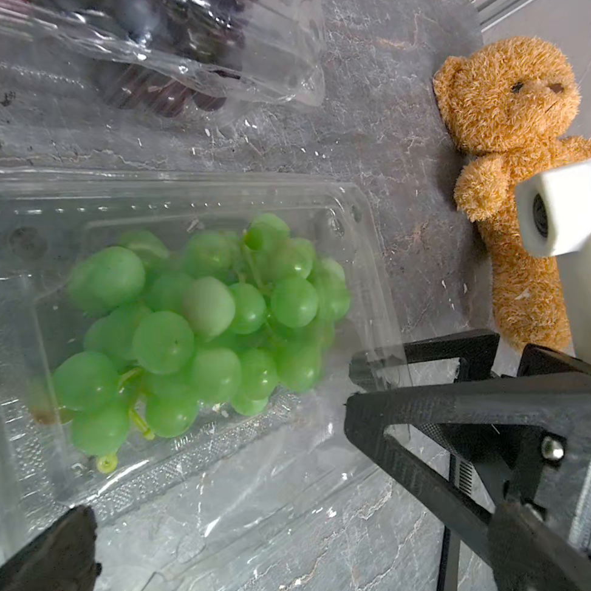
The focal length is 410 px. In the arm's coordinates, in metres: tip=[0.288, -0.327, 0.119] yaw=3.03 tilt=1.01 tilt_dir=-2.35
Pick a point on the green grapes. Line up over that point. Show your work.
Green grapes: pixel (200, 330)
Spot straight below the gripper: (119, 488)
Error right in the picture ≈ -0.006 m (as if seen from straight overhead; perspective puts the point's pixel right of the landing spot)
Error up in the picture ≈ 0.051 m
Picture right, in the arm's axes = (cos(yaw), sin(yaw)) = (cos(3.03), sin(3.03)) = (-0.994, 0.111)
Picture up, in the arm's axes = (-sin(yaw), cos(yaw)) = (-0.111, -0.994)
Move = error right × picture right + error up × picture up = -0.006 × (-0.994, 0.111) + 0.051 × (-0.111, -0.994) = (0.000, -0.051) m
Target = tip + move = (0.288, -0.327) + (0.000, -0.051) = (0.288, -0.378) m
Length of the move = √(0.000² + (-0.051)²) = 0.051 m
Lined up already (within 0.02 m)? 0.051 ≥ 0.02, so no
